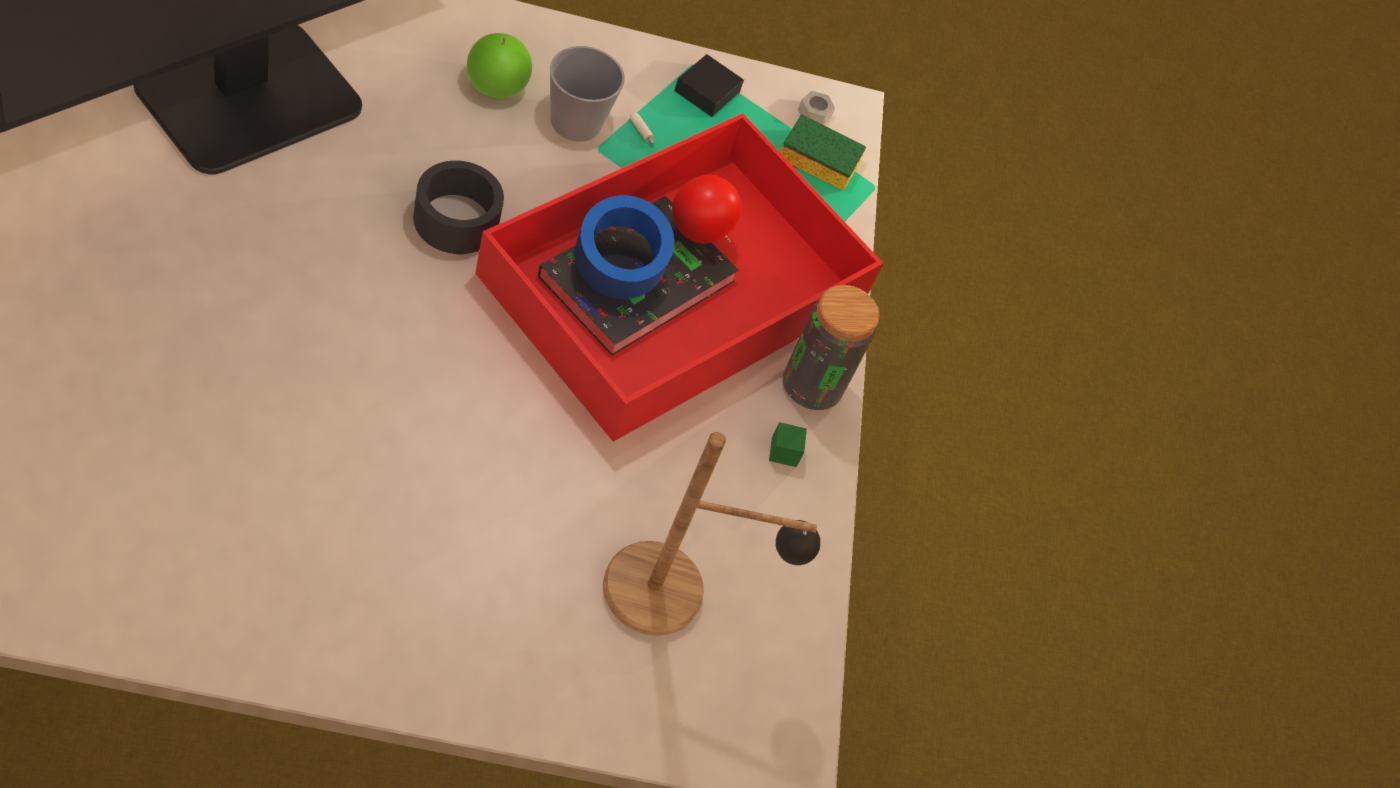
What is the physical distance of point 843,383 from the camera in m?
1.85

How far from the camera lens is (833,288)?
179.7cm

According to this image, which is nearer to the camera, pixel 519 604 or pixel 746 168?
pixel 519 604

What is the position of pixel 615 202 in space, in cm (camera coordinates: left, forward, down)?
(9.4, 187.0, -21.3)

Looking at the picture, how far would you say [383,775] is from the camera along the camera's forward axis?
7.629ft

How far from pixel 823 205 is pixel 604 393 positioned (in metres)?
0.38

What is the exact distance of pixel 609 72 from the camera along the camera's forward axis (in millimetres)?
2018

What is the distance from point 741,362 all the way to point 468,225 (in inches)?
13.36

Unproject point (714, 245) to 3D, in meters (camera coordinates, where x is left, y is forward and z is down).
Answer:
(-0.017, 1.957, -0.173)

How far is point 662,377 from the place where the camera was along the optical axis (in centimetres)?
186.3

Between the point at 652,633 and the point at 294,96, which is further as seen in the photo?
the point at 294,96

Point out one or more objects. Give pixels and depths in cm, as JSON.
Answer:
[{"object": "monitor", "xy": [191, 101], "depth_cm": 192.4}, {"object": "cube", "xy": [787, 444], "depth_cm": 181.5}]

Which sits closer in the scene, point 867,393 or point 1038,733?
point 1038,733

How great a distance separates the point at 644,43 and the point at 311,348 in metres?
0.64

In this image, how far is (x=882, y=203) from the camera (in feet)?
10.31

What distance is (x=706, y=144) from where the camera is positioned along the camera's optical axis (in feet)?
6.58

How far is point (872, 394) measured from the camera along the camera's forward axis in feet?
9.47

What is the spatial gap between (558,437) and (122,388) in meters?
0.45
